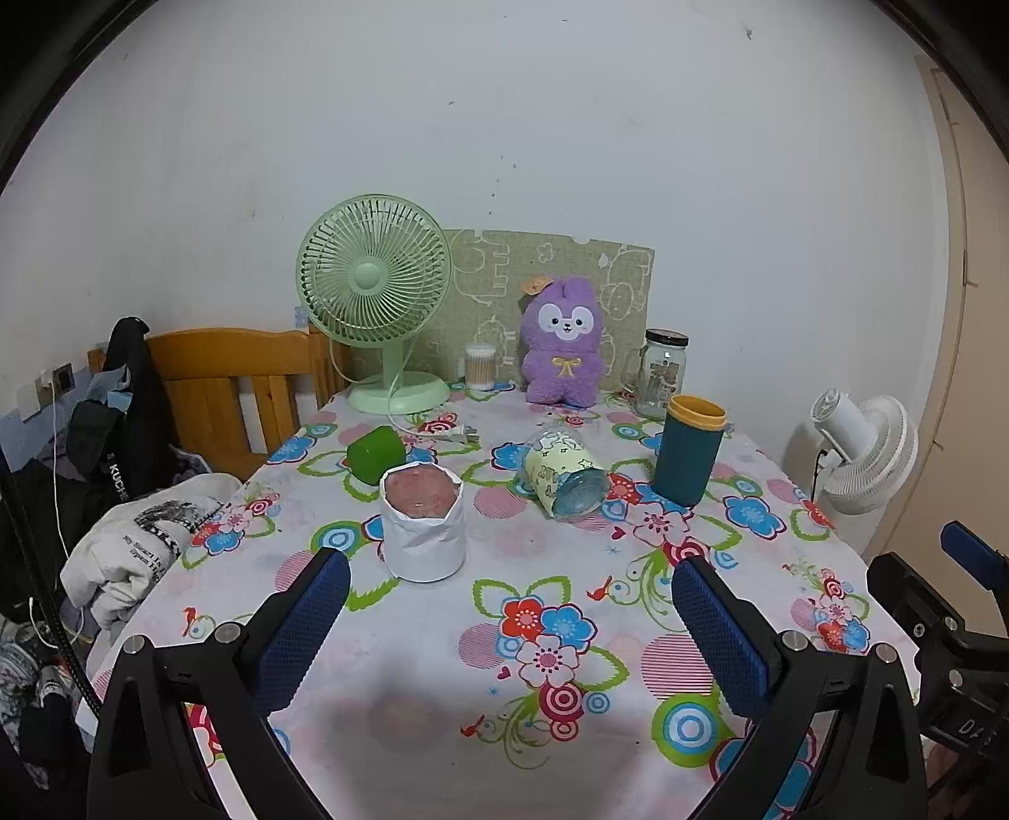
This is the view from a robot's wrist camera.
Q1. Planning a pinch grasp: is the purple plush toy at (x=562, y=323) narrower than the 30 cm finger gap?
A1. yes

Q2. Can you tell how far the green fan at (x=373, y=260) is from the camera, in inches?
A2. approximately 18 in

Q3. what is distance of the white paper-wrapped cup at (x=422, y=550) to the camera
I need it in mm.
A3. approximately 273 mm

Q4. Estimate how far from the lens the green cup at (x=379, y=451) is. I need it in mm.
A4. approximately 402 mm

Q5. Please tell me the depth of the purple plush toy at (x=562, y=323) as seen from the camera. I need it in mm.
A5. approximately 618 mm

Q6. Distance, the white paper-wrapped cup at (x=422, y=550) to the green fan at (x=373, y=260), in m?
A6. approximately 0.38 m

